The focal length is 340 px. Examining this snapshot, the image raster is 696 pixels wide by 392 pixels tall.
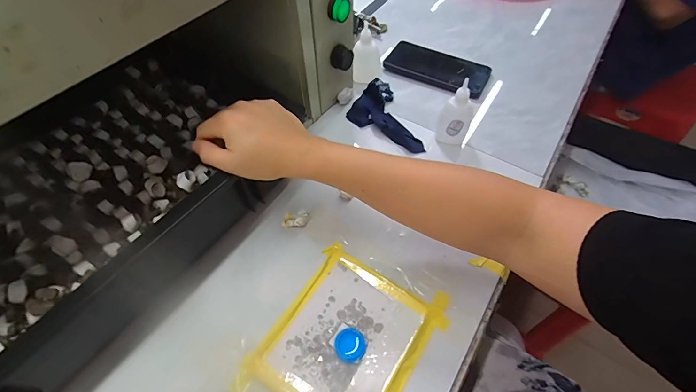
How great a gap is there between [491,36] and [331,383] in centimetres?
65.0

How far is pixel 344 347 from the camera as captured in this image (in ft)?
1.058

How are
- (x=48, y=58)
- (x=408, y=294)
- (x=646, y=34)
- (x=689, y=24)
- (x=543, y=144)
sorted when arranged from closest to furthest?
1. (x=48, y=58)
2. (x=408, y=294)
3. (x=543, y=144)
4. (x=689, y=24)
5. (x=646, y=34)

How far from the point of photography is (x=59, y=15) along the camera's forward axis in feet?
0.676

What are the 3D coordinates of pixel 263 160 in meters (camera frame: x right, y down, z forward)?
(-0.076, -0.032, 0.303)

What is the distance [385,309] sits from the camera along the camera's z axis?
344 mm

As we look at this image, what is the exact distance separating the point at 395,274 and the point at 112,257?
0.937 ft

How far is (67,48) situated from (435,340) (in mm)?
373

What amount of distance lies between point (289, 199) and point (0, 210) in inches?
12.07

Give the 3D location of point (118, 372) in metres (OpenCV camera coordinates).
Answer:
(-0.228, 0.175, 0.333)

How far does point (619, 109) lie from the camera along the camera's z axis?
0.972 meters

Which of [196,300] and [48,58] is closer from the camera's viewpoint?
[48,58]

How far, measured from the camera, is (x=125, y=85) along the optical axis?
0.460 metres

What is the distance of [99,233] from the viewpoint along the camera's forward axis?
342mm

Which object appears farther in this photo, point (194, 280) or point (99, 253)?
point (194, 280)

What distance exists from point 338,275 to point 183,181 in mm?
191

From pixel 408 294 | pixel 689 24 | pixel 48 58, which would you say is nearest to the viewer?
pixel 48 58

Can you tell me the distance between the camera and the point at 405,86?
21.14 inches

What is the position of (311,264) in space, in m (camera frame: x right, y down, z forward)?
(-0.041, 0.077, 0.377)

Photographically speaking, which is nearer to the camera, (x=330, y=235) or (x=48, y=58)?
(x=48, y=58)

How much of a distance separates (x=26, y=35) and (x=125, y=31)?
55 mm

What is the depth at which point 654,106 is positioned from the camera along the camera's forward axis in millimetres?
992

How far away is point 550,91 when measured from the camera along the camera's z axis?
53.6cm
